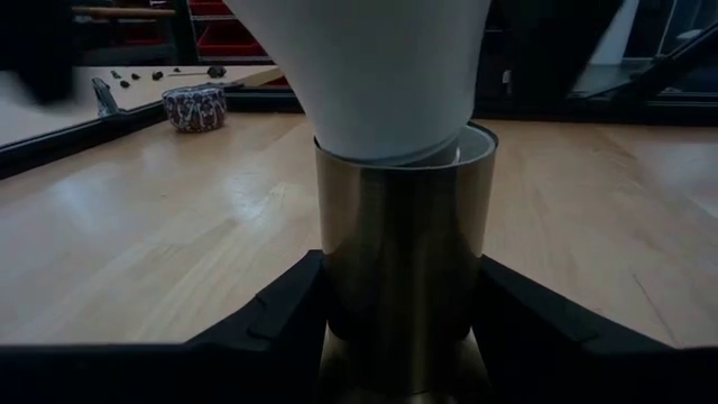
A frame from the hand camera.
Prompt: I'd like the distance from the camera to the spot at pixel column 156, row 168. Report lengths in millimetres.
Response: About 282 mm.

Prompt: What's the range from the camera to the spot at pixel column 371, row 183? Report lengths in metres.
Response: 0.073 m or so.

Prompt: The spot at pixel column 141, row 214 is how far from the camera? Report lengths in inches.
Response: The camera is 8.5 in from the spot at pixel column 141, row 214.

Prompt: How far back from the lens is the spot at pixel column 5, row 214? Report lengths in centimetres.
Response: Around 21.9 cm.

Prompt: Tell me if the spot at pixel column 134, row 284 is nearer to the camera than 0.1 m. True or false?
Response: False.

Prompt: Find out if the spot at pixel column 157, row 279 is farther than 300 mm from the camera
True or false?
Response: False.

